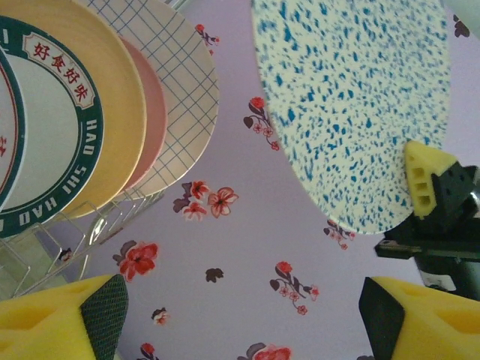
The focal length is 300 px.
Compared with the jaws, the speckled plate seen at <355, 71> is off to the right.
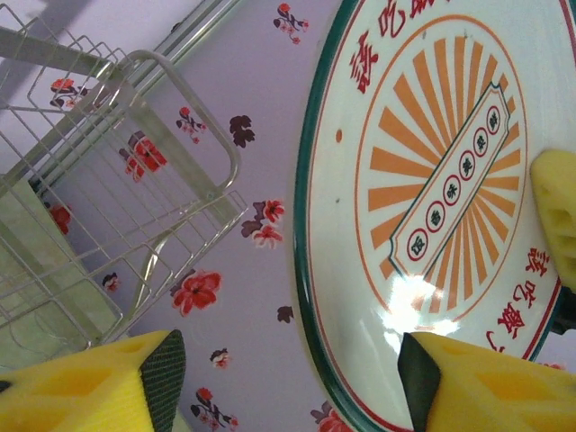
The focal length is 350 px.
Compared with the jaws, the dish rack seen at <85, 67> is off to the left.
